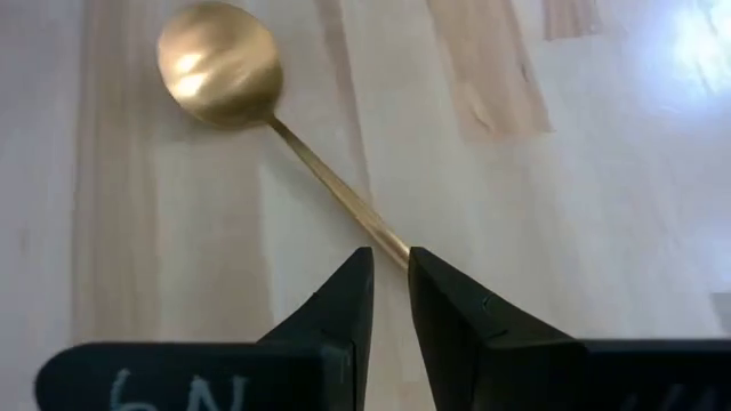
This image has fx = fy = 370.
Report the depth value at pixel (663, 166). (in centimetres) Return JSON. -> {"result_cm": 16.5}
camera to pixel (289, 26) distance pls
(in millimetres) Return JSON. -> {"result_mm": 178}
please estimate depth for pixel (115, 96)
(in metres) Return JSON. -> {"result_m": 0.165}
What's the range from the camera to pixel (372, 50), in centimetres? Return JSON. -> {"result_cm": 17.6}
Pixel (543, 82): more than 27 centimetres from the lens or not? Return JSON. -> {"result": false}
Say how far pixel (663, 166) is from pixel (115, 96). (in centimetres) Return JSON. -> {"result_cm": 24.7}
